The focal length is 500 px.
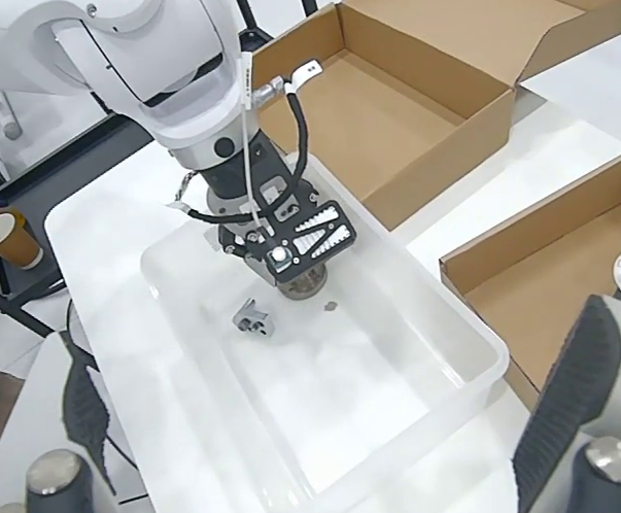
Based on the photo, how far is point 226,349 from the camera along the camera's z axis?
1.644 ft

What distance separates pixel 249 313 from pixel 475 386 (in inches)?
9.57

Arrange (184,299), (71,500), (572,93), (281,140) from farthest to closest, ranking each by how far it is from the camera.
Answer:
1. (572,93)
2. (281,140)
3. (184,299)
4. (71,500)

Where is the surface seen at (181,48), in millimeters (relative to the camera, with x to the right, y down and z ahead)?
(-82, -128, 322)

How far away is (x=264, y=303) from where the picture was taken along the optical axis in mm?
518

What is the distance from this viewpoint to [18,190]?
1077 millimetres

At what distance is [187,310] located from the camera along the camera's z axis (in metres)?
0.53

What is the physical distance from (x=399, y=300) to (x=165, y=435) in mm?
252

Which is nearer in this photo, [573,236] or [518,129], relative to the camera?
[573,236]

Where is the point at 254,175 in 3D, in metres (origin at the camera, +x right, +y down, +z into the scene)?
(-0.043, -0.055, 0.373)

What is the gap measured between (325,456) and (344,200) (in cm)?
22.3

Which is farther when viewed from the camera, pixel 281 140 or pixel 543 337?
pixel 281 140

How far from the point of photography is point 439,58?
0.58 meters

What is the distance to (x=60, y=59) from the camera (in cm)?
31.9

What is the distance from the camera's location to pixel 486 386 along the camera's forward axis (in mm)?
333

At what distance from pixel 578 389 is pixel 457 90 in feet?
1.82

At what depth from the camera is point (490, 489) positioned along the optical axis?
0.36 m

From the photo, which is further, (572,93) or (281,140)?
(572,93)

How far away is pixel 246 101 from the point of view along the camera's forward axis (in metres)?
0.36

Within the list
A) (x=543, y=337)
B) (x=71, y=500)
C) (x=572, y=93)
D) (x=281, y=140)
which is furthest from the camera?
(x=572, y=93)

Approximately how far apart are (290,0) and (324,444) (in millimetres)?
1867

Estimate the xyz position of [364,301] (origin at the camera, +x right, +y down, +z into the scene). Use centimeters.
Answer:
(5.0, 5.0, 48.4)

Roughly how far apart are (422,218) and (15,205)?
900 mm
